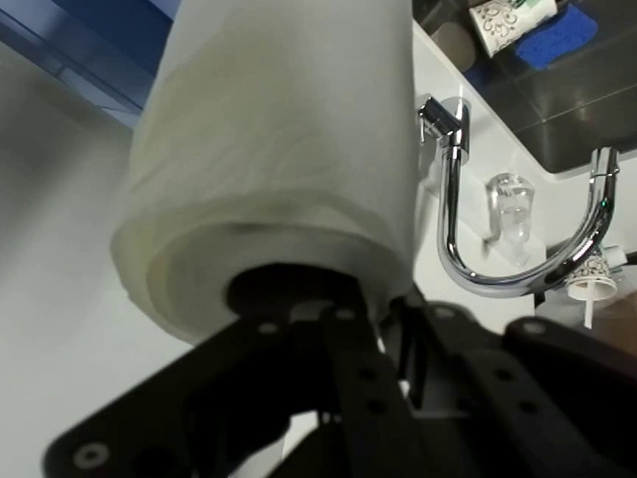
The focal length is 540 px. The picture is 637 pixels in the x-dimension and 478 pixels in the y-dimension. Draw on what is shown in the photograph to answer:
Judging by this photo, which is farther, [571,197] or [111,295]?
[571,197]

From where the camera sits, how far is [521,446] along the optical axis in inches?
3.20

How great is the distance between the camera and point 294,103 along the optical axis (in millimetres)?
148

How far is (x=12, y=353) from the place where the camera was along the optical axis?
469 mm

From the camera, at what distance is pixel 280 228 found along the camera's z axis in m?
0.137

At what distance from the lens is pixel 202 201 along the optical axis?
5.29 inches

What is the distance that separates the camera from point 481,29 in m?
0.916

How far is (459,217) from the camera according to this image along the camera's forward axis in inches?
40.57

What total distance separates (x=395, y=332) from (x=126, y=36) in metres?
0.757

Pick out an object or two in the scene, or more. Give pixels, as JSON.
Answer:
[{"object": "roll", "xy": [274, 141]}]

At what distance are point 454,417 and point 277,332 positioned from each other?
0.131 feet

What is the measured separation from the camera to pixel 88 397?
1.692 feet

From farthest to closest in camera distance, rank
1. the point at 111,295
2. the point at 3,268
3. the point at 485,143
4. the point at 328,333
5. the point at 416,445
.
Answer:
1. the point at 485,143
2. the point at 111,295
3. the point at 3,268
4. the point at 328,333
5. the point at 416,445

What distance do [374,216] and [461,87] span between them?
0.830 meters

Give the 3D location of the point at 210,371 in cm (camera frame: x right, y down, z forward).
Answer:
(-2.1, 2.6, 10.4)

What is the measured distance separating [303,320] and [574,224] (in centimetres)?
114.4

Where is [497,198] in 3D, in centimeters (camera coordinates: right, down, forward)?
(34.0, -7.8, 107.8)

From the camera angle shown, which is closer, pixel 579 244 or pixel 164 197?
pixel 164 197
